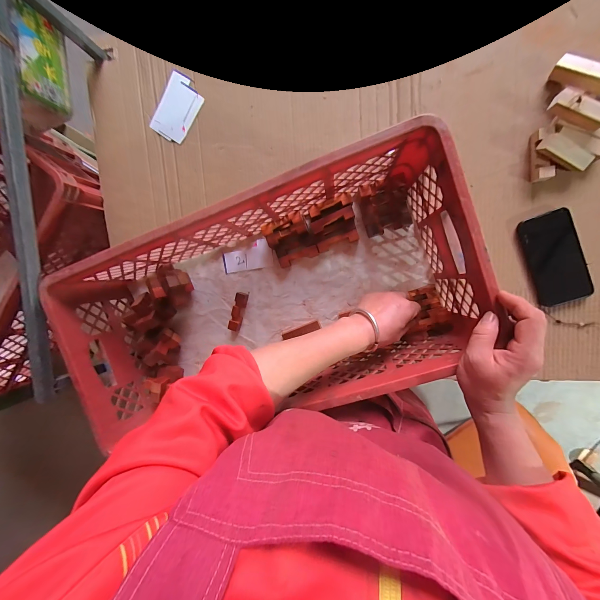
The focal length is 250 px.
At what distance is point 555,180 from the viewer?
1.434ft

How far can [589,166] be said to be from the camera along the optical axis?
425mm

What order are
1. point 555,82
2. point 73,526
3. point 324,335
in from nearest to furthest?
point 73,526 → point 324,335 → point 555,82

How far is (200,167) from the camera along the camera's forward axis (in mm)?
540

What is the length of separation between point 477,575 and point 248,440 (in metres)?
0.168

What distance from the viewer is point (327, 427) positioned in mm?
233

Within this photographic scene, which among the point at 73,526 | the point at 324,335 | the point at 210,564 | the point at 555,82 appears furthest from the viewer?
the point at 555,82

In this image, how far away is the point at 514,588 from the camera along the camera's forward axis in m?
0.150

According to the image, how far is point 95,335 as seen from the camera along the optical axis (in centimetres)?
47.1

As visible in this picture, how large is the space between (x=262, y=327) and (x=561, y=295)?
0.553 metres

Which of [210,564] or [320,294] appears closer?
[210,564]

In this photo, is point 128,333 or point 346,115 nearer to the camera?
point 346,115

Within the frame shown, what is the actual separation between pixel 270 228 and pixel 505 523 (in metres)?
0.468

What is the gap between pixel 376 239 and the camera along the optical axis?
49.2 centimetres

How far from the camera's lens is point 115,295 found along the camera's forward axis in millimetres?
548

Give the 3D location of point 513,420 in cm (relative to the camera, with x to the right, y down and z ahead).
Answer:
(24.8, 14.0, 29.6)

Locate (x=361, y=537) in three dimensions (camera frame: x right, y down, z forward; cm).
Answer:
(3.3, 12.8, 13.8)

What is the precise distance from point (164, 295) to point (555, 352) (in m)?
0.749

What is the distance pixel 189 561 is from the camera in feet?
0.447

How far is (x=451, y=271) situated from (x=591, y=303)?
28.7 cm

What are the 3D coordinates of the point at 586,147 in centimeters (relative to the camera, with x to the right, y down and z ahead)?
(45.9, -24.5, 40.8)

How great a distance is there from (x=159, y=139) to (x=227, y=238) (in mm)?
275
